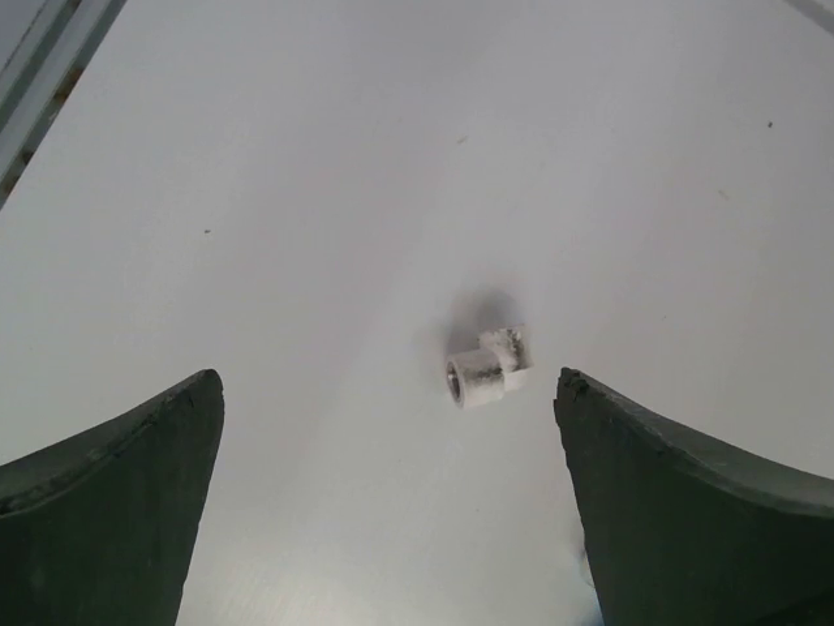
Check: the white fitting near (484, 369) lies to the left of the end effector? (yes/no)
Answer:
No.
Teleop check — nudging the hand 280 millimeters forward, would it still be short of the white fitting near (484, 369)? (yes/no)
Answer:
No.
